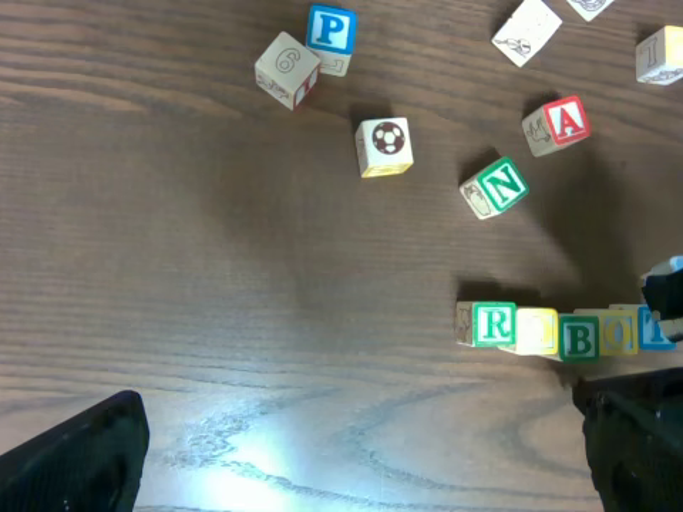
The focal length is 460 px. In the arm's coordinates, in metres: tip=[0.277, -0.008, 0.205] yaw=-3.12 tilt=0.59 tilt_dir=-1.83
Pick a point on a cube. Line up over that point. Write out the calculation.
Cube: at (558, 121)
Going straight down, the gripper lands at: (299, 341)
Gap right in the image ~ 0.169 m
Gap up in the image ~ 0.150 m
Image right, in the arm's axes = (cos(yaw), sin(yaw)) = (cos(-3.12), sin(-3.12)) = (-1.000, -0.022)
Image up, in the arm's axes = (-sin(yaw), cos(yaw)) = (0.022, -1.000)
Move = gap right * image right + gap up * image up = 0.169 * (-1.000, -0.022) + 0.150 * (0.022, -1.000) = (-0.166, -0.154) m
New position = tip + move = (0.277, -0.008) + (-0.166, -0.154) = (0.111, -0.162) m
Length of the move = sqrt((-0.166)**2 + (-0.154)**2) = 0.226 m
Lined up before moving (within 0.02 m)? 0.226 >= 0.02, so no
